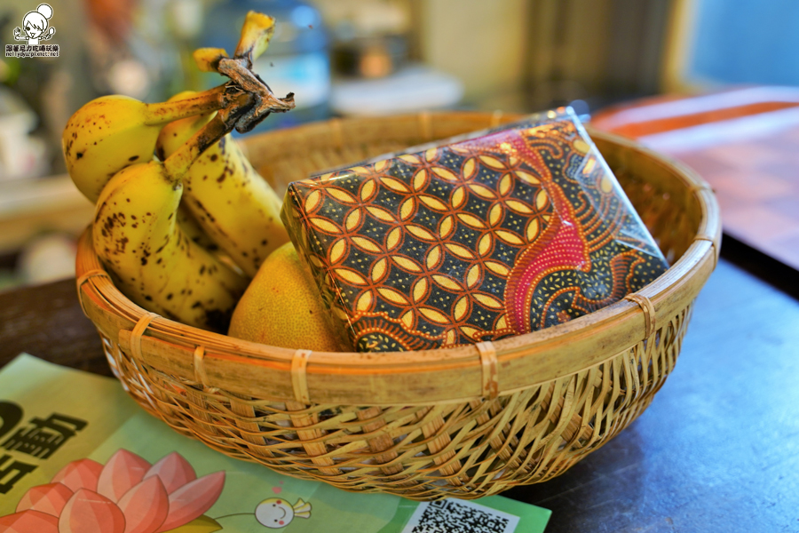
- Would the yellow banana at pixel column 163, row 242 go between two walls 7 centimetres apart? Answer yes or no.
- yes
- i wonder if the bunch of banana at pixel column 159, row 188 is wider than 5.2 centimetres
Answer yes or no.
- yes
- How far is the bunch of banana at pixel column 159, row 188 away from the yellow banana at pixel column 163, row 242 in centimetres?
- roughly 3.8 centimetres
